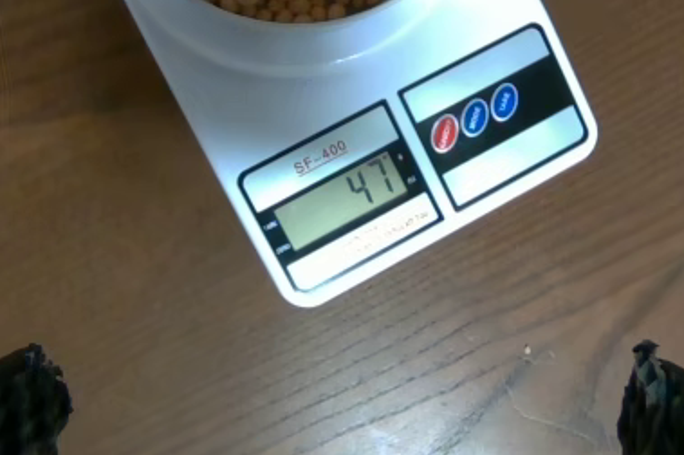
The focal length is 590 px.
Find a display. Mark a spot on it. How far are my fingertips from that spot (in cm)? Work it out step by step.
Where the fingertips would meet: at (341, 392), depth ≈ 9.5 cm
Display: at (365, 186), depth ≈ 23.8 cm
Ahead = object depth − fingertip depth = 23.8 − 9.5 = 14.3 cm
Right of the fingertips ≈ 0.8 cm
Down from the fingertips ≈ -3.3 cm
Total distance = √(ahead² + right² + down²) = √(14.3² + 0.8² + (-3.3)²) = 14.7 cm
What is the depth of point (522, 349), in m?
0.258
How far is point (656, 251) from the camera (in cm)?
26.6
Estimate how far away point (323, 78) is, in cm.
23.4
